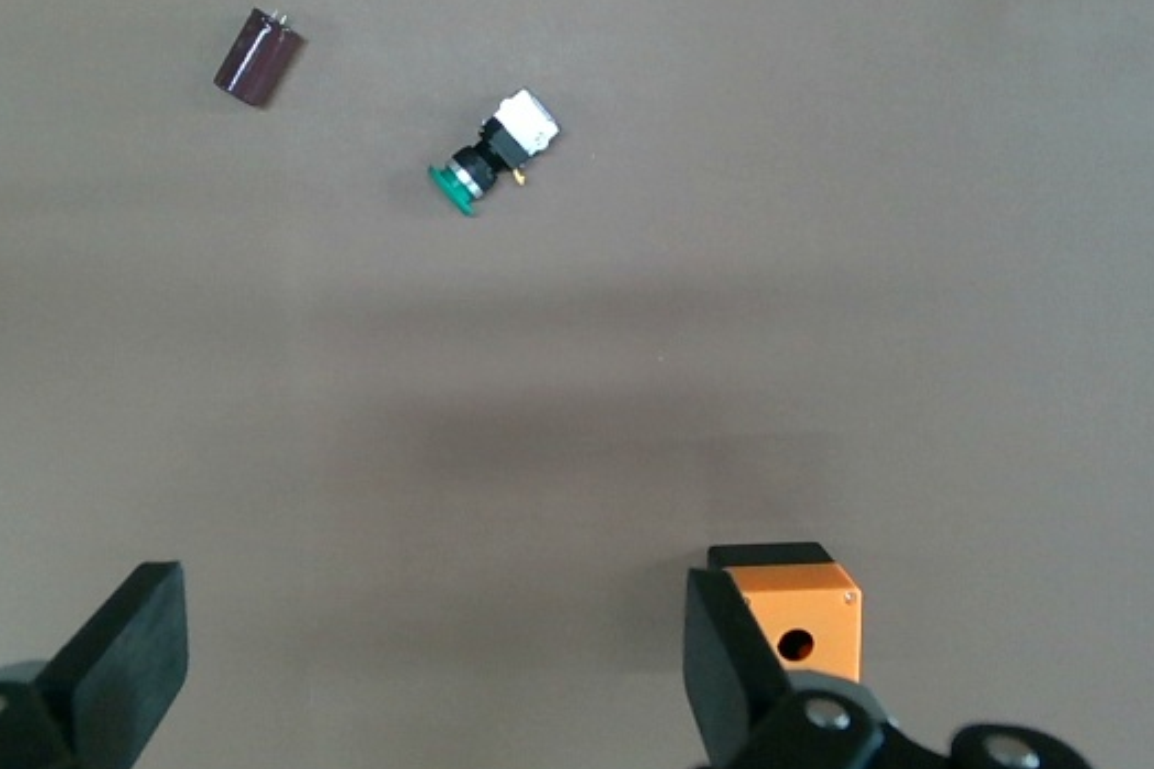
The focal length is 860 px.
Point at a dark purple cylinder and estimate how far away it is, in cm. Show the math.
Location: (265, 47)
Edge pixels: (238, 96), (283, 18)
Size in pixels = √((283 − 238)² + (96 − 18)²) = 90 px
Physical size ≈ 5.3 cm
Distance from the camera = focal length × physical size / size in pixels = 860 × 5.3 / 90 = 50.6 cm
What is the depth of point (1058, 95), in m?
0.519
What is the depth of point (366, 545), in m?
0.563
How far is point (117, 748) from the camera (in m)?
0.125
